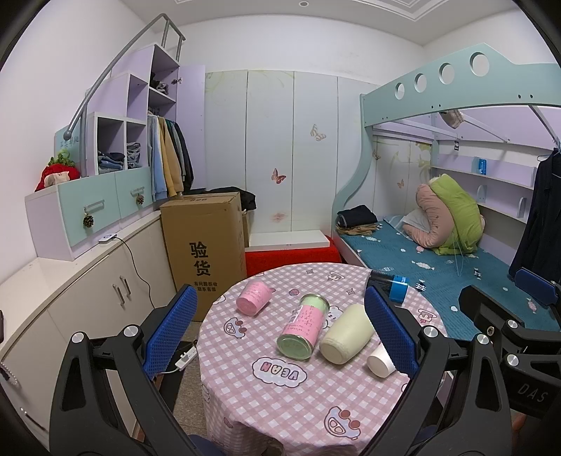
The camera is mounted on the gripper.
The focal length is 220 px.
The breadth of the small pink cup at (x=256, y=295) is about 2 inches.
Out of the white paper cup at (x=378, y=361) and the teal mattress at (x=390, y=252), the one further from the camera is the teal mattress.
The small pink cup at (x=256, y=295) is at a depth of 18 inches.
